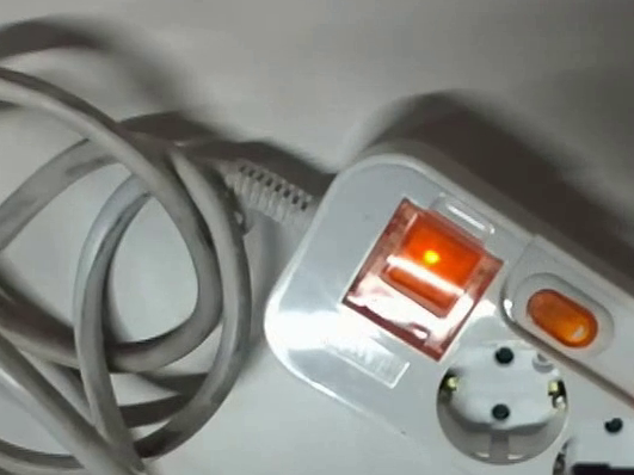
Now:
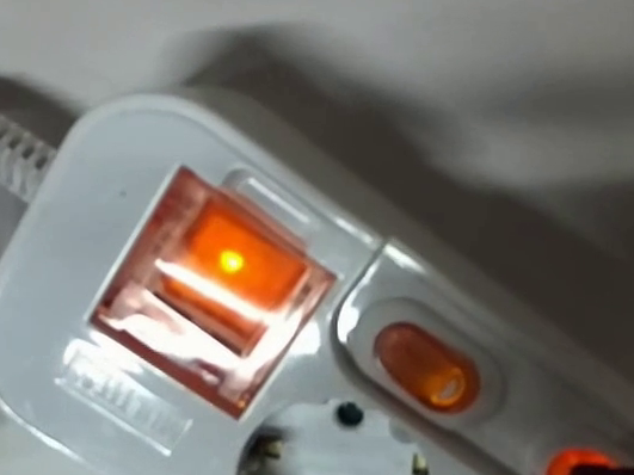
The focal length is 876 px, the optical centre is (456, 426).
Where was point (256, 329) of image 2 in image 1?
[450, 300]
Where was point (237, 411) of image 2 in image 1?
[437, 355]
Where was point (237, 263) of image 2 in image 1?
[435, 257]
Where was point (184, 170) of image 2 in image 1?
[405, 200]
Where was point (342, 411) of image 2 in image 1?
[498, 354]
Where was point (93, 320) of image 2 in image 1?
[344, 300]
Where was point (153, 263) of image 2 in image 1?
[384, 260]
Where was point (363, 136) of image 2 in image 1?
[503, 163]
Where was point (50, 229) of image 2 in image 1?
[319, 244]
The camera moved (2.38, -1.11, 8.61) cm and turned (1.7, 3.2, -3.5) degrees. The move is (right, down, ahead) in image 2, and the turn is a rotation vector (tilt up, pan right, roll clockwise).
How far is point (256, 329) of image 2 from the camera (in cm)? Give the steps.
Match in image 1: (450, 300)
Lens distortion: small
With the camera's turn undone = (450, 300) rotated by (-1.7, -3.2, 3.5) degrees = (408, 325)
Parallax in x = 408 - 256 = 152 px
Pixels from centre = 408 - 456 = -48 px
Depth = (focal length * move right - pixels from centre * move ahead) / parallax = (876 * 2.38 - (-48) * 8.61) / 152 = (2084.88 - (-413.28)) / 152 = 2498.16 / 152 = 16.4 cm
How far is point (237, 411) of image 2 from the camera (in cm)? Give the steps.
Match in image 1: (437, 355)
Lens distortion: small
With the camera's turn undone = (437, 355) rotated by (-1.7, -3.2, 3.5) degrees = (392, 378)
Parallax in x = 392 - 237 = 155 px
Pixels from centre = 392 - 456 = -64 px
Depth = (focal length * move right - pixels from centre * move ahead) / parallax = (876 * 2.38 - (-64) * 8.61) / 155 = (2084.88 - (-551.04)) / 155 = 2635.92 / 155 = 17.0 cm
